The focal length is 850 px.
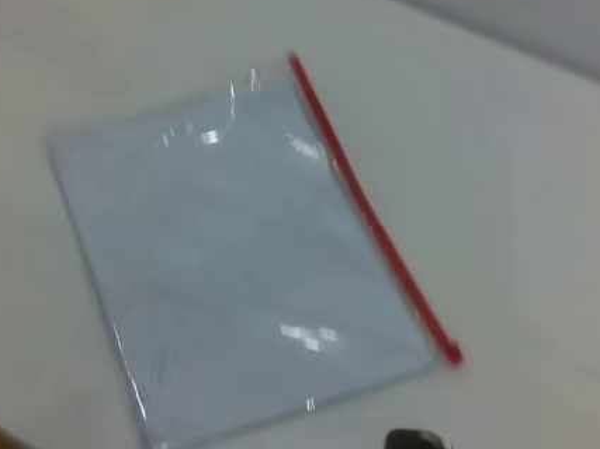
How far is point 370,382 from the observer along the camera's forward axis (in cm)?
59.9

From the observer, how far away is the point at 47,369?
58.1 centimetres

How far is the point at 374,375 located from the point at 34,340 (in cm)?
24.1

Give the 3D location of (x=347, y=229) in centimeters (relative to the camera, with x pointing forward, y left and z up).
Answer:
(68.1, -3.8, -0.4)

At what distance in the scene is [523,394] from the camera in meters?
0.61

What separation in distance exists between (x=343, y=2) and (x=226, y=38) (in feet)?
0.42

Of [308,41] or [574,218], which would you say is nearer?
[574,218]

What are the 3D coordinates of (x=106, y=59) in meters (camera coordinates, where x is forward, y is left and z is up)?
(0.773, 0.175, 0.149)

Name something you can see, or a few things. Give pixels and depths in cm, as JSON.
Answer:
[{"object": "bag", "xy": [243, 249], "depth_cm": 65.9}]

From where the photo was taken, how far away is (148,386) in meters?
0.58

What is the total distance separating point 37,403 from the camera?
1.854 feet

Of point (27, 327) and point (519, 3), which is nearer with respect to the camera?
point (27, 327)

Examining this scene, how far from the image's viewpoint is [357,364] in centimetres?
60.7

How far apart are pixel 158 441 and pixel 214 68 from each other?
1.190ft

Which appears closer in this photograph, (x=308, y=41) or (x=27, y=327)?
(x=27, y=327)

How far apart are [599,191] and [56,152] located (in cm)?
45.2

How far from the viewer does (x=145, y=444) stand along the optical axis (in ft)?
1.82

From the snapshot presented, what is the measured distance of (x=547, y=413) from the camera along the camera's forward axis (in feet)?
1.97
